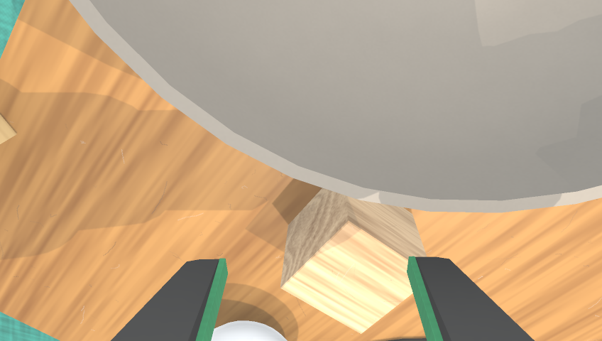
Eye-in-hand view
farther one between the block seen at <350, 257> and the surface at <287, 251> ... surface at <287, 251>
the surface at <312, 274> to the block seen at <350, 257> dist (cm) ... 1.4
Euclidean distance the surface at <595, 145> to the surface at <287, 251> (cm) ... 10.0
